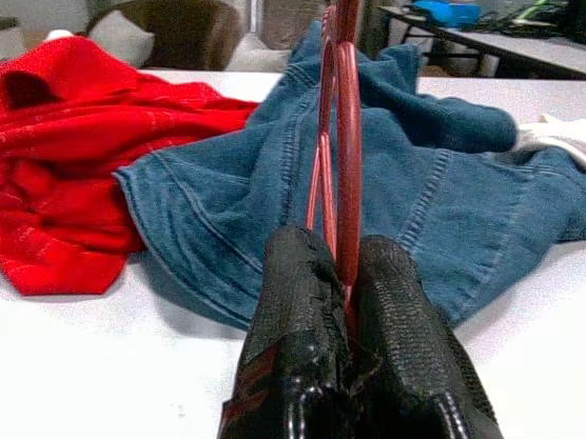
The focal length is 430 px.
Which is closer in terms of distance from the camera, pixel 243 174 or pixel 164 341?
pixel 164 341

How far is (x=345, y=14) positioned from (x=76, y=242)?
239 millimetres

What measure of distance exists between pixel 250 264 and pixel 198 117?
0.156 metres

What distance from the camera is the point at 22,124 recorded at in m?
0.267

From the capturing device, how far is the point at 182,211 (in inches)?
9.52

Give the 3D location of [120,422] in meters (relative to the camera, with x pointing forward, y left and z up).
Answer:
(0.184, 0.074, -0.088)

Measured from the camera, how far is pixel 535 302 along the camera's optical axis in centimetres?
25.3

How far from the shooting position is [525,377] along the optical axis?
0.209 metres

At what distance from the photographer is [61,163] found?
0.928 ft

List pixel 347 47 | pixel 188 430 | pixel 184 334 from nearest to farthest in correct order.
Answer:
pixel 347 47 → pixel 188 430 → pixel 184 334

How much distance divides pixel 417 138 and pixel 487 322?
0.569 ft

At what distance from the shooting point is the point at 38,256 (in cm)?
24.9

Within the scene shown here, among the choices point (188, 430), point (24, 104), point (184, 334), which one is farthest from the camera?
point (24, 104)

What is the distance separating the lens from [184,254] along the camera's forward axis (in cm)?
22.8

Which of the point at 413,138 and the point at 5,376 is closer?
the point at 5,376

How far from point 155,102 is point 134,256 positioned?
0.126 meters

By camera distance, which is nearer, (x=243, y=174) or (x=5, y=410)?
(x=5, y=410)

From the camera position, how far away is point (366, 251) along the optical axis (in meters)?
0.081

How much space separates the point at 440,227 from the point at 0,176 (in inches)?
10.61

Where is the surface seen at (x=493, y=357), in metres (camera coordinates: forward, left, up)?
(0.219, -0.105, -0.073)

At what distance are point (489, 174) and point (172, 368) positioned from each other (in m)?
0.249

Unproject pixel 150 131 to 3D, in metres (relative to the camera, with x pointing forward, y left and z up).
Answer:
(0.308, 0.103, 0.064)

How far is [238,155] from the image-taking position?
1.052ft
